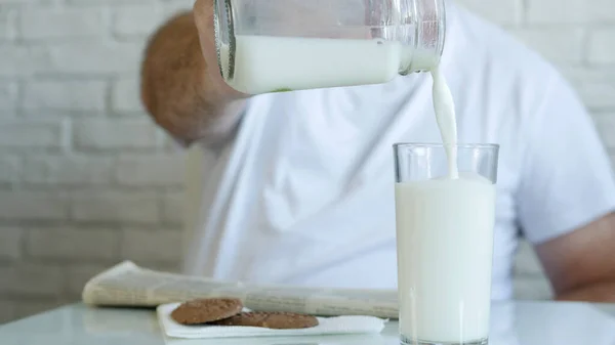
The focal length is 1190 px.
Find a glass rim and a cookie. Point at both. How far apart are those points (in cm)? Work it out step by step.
Glass rim: at (445, 145), depth ≈ 74.4 cm
Cookie: at (270, 320), depth ≈ 81.8 cm
Offset across the image ≈ 16.4 cm
Depth offset = 81.8 − 74.4 = 7.4 cm
Distance = √(offset across the image² + depth offset²) = √(16.4² + 7.4²) = 18.0 cm
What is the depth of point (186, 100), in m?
1.065
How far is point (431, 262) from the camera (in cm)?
75.3
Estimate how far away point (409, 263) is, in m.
0.763
